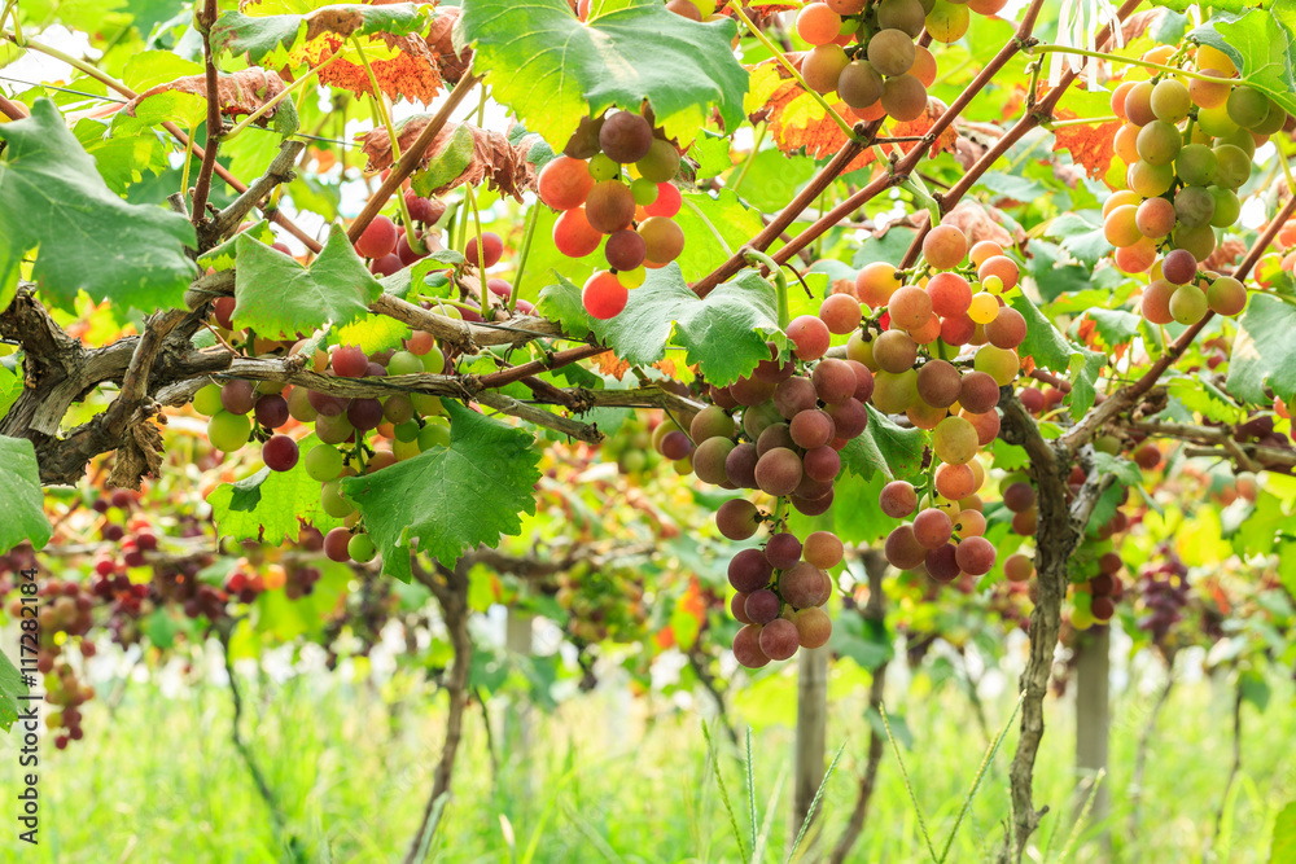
Determine the length of the bunch of grapes at pixel (942, 391). I need it in millimeters. No need to be exact. Format: JSON
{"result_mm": 190}
How far does the bunch of grapes at pixel (942, 391) lie from the point of view of this shot in millimeters? No need to be exact. Format: JSON
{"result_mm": 669}
